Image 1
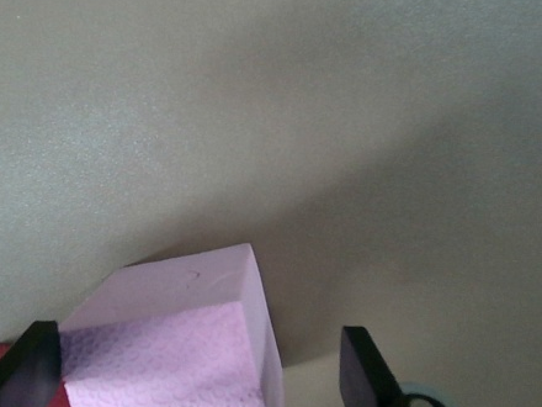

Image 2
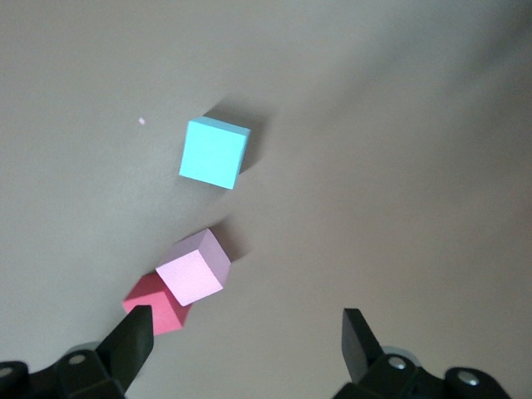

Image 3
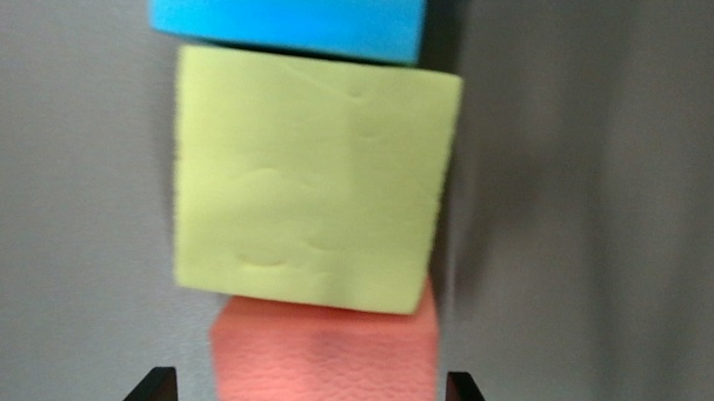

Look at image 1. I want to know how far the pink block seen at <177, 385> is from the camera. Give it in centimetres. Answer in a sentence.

In camera coordinates, the pink block seen at <177, 385> has a depth of 14.4 centimetres.

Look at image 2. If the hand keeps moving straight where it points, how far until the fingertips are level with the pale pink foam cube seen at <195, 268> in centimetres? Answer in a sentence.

Only counting the approach direction, the pale pink foam cube seen at <195, 268> is forward of the fingertip plane by 21.1 centimetres.

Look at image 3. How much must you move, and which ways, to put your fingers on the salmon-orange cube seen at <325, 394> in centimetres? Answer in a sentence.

Your fingertips get to the salmon-orange cube seen at <325, 394> if you move the hand 0.6 centimetres right, 2.3 centimetres up and 4.7 centimetres back.

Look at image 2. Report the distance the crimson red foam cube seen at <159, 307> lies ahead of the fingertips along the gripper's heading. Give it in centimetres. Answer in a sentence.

The crimson red foam cube seen at <159, 307> lies ahead of the gripper tips, along the gripper axis, by 23.3 centimetres.

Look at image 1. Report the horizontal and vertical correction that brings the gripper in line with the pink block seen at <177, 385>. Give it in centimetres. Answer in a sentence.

Centering the claw on the pink block seen at <177, 385> means moving it 0.6 centimetres left and 0.1 centimetres down.

